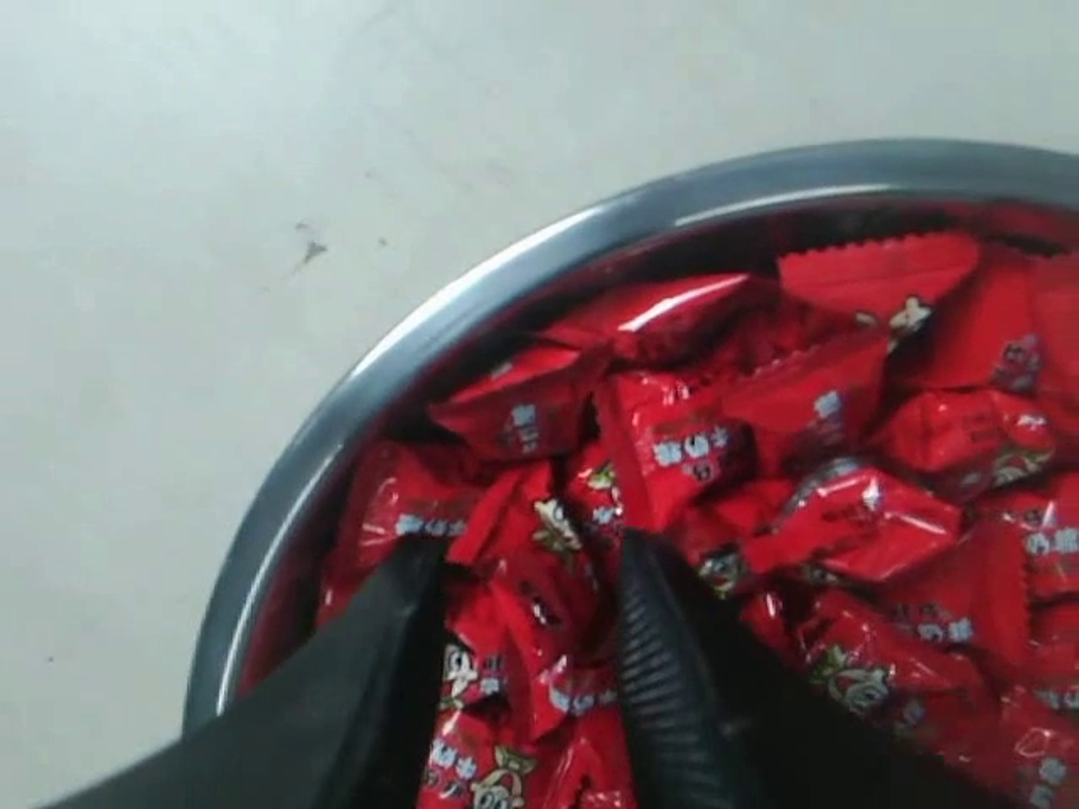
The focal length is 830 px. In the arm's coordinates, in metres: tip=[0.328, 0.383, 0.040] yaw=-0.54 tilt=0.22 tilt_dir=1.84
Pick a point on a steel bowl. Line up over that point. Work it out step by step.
Steel bowl: at (339, 407)
Where the gripper would land: (556, 512)
Error right in the picture: about -0.035 m
Error up in the picture: about 0.021 m
Picture right, in the arm's axes = (cos(yaw), sin(yaw)) = (cos(-0.54), sin(-0.54)) = (0.858, -0.514)
Picture up, in the arm's axes = (-sin(yaw), cos(yaw)) = (0.514, 0.858)
Move = error right * picture right + error up * picture up = -0.035 * (0.858, -0.514) + 0.021 * (0.514, 0.858) = (-0.019, 0.036) m
Goal = tip + move = (0.328, 0.383) + (-0.019, 0.036) = (0.309, 0.419) m
Length of the move = sqrt((-0.019)^2 + 0.036^2) = 0.041 m
Lined up already (within 0.02 m)? 0.041 >= 0.02, so no
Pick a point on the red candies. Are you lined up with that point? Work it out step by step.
Red candies: at (810, 508)
Where the gripper would land: (556, 512)
Error right in the picture: about 0.044 m
Error up in the picture: about 0.004 m
Picture right, in the arm's axes = (cos(yaw), sin(yaw)) = (cos(-0.54), sin(-0.54)) = (0.858, -0.514)
Picture up, in the arm's axes = (-sin(yaw), cos(yaw)) = (0.514, 0.858)
Move = error right * picture right + error up * picture up = 0.044 * (0.858, -0.514) + 0.004 * (0.514, 0.858) = (0.040, -0.019) m
Goal = tip + move = (0.328, 0.383) + (0.040, -0.019) = (0.368, 0.364) m
Length of the move = sqrt(0.040^2 + (-0.019)^2) = 0.044 m
Lined up (within 0.02 m)? 0.044 >= 0.02, so no
